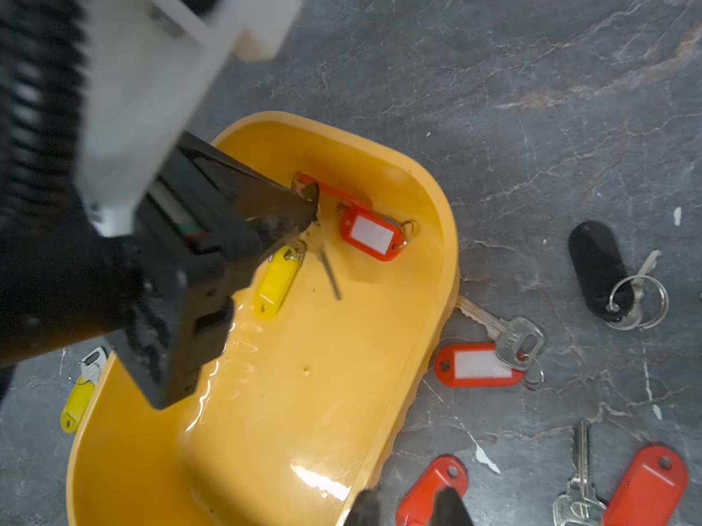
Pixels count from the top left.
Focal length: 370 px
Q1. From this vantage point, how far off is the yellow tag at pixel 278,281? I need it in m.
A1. 0.260 m

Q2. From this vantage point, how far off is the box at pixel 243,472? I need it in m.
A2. 0.249 m

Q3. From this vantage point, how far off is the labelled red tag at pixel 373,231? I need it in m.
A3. 0.231 m

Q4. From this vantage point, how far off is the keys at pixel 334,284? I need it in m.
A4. 0.244 m

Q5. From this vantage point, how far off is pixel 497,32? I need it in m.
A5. 0.229 m

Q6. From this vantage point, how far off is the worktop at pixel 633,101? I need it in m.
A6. 0.184 m

